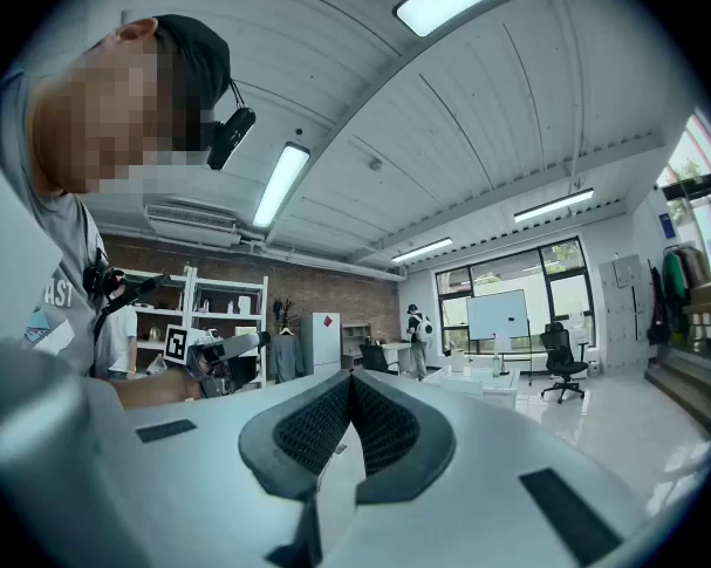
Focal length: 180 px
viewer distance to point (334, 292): 387cm
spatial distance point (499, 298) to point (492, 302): 17cm
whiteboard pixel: (500, 315)
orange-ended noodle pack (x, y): No orange-ended noodle pack in this image
